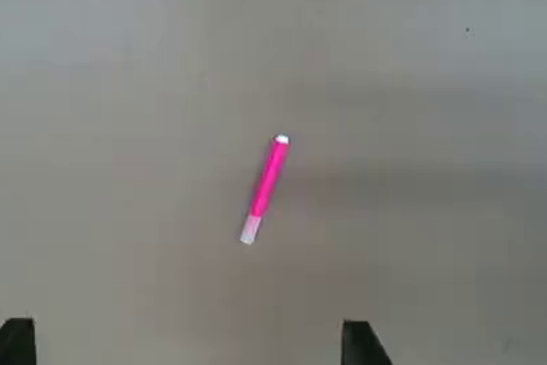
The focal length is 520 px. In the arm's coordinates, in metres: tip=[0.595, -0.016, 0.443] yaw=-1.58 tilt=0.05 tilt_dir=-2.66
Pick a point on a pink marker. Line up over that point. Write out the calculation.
Pink marker: at (278, 154)
Going straight down, the gripper lands at: (208, 136)
Error right in the image ~ 0.078 m
Error up in the image ~ -0.020 m
Image right, in the arm's axes = (cos(yaw), sin(yaw)) = (cos(-1.58), sin(-1.58)) = (-0.009, -1.000)
Image up, in the arm's axes = (-sin(yaw), cos(yaw)) = (1.000, -0.009)
Move = error right * image right + error up * image up = 0.078 * (-0.009, -1.000) + (-0.020) * (1.000, -0.009) = (-0.021, -0.078) m
Target = tip + move = (0.595, -0.016) + (-0.021, -0.078) = (0.574, -0.094) m
Length of the move = sqrt((-0.021)**2 + (-0.078)**2) = 0.081 m
Lined up to begin with (within 0.02 m)? 0.081 >= 0.02, so no
